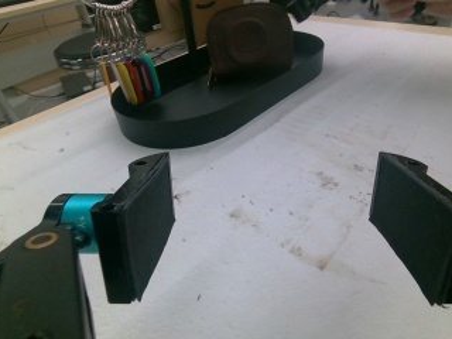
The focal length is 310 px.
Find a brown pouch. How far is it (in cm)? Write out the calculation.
Location: (249, 31)
Edges: (208, 44), (293, 36)
Size in the image = √((293 − 208)² + (44 − 36)²) = 85 px
Real size ≈ 10.2 cm
Depth = focal length × real size ÷ size in the image = 310 × 10.2 ÷ 85 = 37.2 cm
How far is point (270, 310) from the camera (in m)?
0.163
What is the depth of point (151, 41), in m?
2.554
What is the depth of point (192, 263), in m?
0.190
